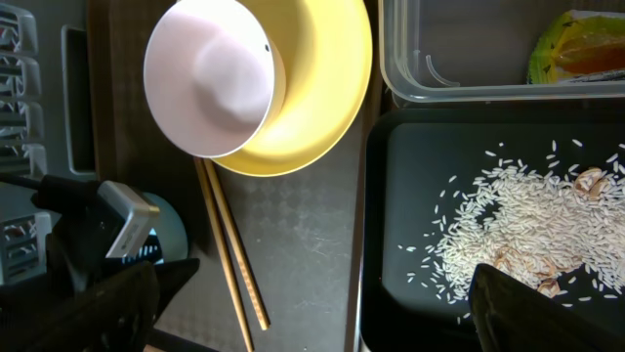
> Which ways, and how much each, should the gripper shift so its fingertips land on the yellow plate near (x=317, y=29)? A rough figure will do.
Right: 0.01 m / up: 0.07 m / forward: 0.20 m
> Need depth of the black tray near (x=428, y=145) from the camera. A rough figure will do.
Around 0.24 m
> Operator check: the black tray left or right of TCP?
Right
